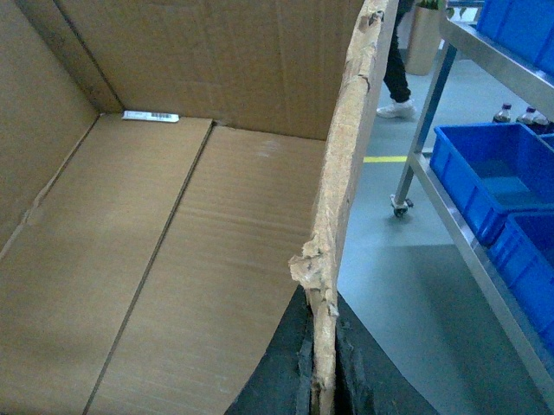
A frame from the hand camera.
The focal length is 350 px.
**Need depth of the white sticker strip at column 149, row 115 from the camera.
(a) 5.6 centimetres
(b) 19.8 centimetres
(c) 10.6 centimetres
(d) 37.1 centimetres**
d

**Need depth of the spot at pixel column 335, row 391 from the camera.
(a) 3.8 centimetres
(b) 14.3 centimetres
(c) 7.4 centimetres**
c

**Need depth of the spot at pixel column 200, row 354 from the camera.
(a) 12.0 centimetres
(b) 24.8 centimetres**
b

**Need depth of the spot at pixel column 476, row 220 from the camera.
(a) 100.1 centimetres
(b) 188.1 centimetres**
a

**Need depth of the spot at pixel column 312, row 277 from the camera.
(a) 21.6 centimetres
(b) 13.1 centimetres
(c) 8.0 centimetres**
c

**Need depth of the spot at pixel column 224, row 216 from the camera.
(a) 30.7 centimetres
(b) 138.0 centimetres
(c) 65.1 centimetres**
a

